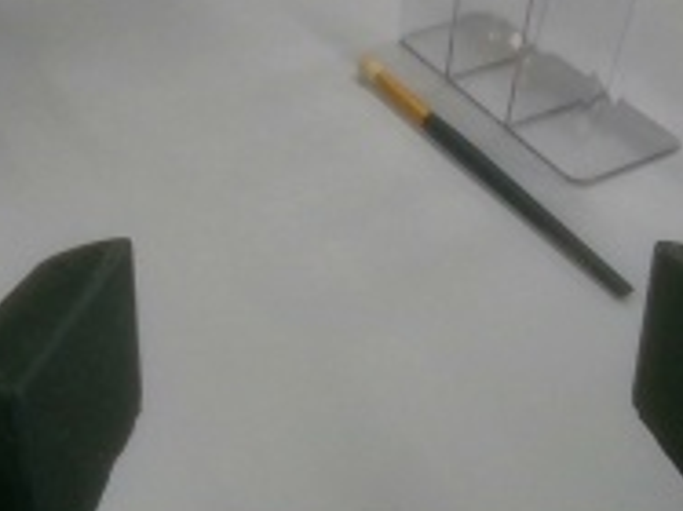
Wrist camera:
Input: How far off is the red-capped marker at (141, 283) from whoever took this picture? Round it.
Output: I can't find the red-capped marker in this picture.
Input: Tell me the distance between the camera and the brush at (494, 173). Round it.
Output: About 12 inches.
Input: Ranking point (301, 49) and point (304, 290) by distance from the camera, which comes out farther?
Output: Point (301, 49), by depth.
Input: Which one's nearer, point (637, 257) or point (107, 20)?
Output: It looks like point (637, 257) is nearer.
